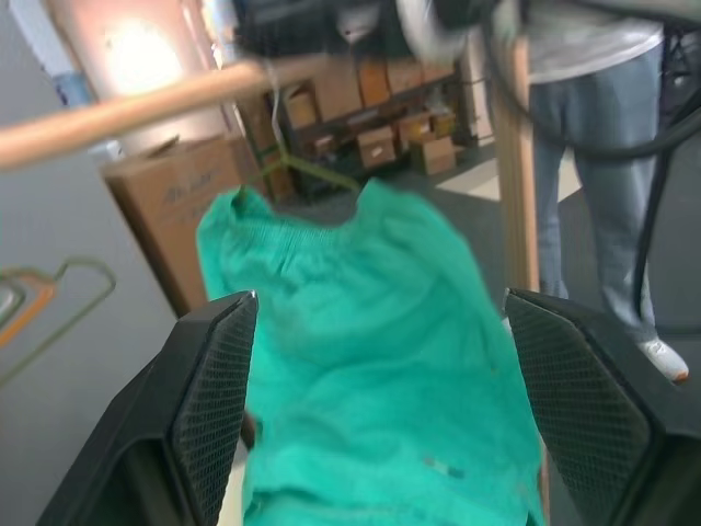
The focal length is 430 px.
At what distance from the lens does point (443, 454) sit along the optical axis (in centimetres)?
31.5

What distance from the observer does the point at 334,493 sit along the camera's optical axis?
0.304m

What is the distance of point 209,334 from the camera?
0.078m

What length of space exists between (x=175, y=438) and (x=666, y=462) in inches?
2.73

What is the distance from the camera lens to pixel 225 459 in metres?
0.079

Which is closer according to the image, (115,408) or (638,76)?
(115,408)

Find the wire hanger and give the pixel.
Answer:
(311, 168)

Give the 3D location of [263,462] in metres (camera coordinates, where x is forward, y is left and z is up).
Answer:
(0.323, 0.065, -0.147)

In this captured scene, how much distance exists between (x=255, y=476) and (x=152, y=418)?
0.954 feet

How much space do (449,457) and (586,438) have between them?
0.872 ft

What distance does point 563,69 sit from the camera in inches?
35.50

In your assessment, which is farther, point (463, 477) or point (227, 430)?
point (463, 477)

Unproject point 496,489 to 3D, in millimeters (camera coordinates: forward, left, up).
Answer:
(301, -102, -156)

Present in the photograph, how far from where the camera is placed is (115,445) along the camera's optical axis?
0.197ft

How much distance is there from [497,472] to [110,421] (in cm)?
30.8

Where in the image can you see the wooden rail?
(131,109)

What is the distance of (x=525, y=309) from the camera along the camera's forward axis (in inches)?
3.92

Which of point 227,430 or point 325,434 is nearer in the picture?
point 227,430

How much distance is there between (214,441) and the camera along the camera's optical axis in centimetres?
7.4
